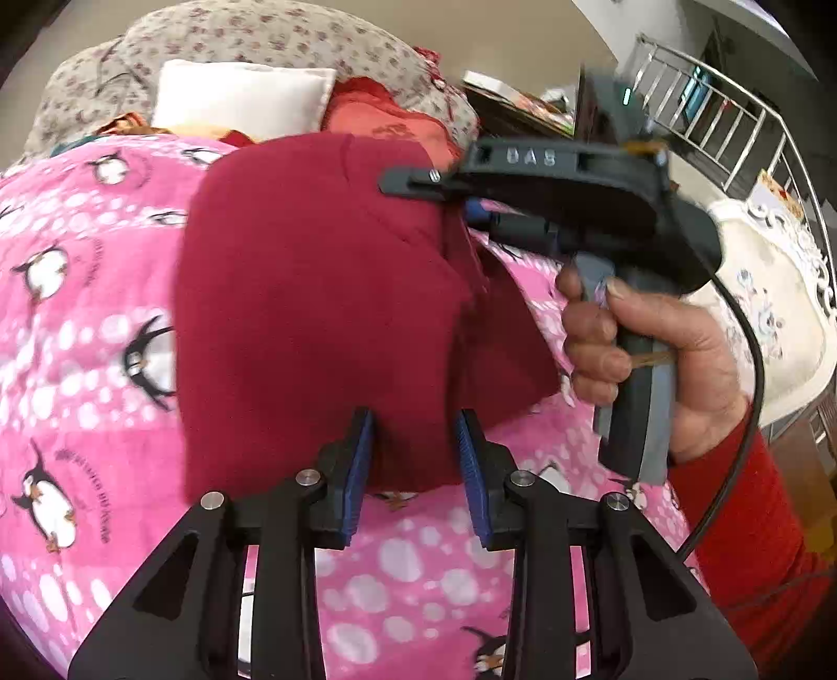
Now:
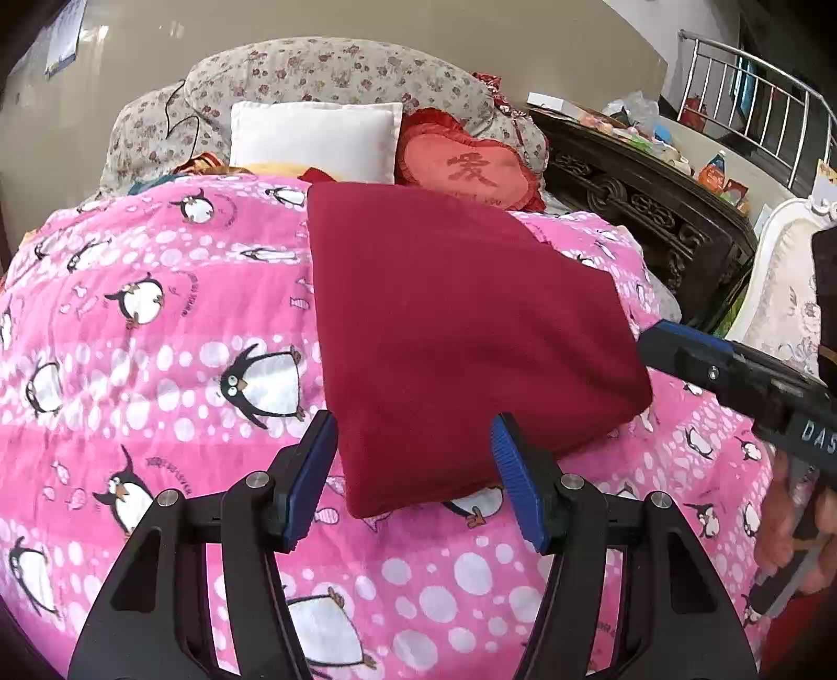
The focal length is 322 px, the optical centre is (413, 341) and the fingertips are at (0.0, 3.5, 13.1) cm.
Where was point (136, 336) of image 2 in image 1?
[40, 312]
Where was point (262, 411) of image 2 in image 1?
[165, 391]
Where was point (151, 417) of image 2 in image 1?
[56, 404]
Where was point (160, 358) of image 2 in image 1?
[62, 336]
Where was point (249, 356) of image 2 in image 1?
[151, 329]
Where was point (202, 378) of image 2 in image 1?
[104, 357]
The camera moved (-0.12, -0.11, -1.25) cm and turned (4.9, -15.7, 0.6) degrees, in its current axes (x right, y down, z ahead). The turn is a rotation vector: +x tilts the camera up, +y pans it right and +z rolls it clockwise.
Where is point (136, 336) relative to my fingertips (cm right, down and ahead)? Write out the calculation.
In image 1: (40, 312)
Lens distortion: too large to triangulate
Depth ≈ 14.7 cm
Right of the camera ≈ -17.4 cm
Down from the camera ≈ -0.3 cm
From the fingertips = (right, down, depth) - fingertips = (-17.4, -0.3, 14.7) - (0.0, 3.5, 13.1) = (-17.4, -3.8, 1.6) cm
Between the fingers? no
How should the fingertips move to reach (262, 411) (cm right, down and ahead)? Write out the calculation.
In image 1: (165, 391)
Lens distortion: too large to triangulate
Depth ≈ 16.6 cm
Right of the camera ≈ -8.6 cm
Down from the camera ≈ 4.0 cm
From the fingertips = (right, down, depth) - fingertips = (-8.6, 4.0, 16.6) - (0.0, 3.5, 13.1) = (-8.6, 0.5, 3.5) cm
Between the fingers? no
